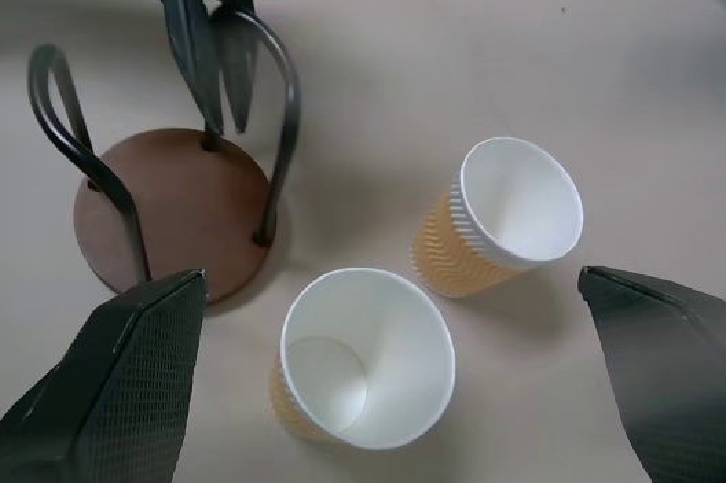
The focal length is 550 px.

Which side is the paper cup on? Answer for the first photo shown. right
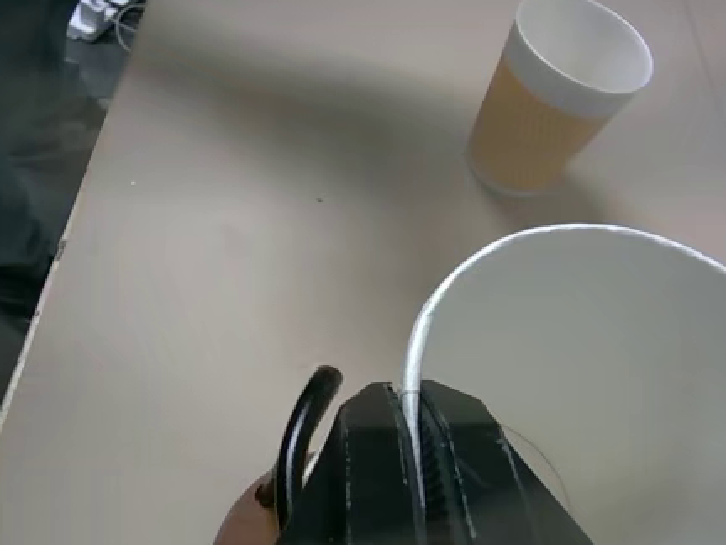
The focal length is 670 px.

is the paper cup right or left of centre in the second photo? right
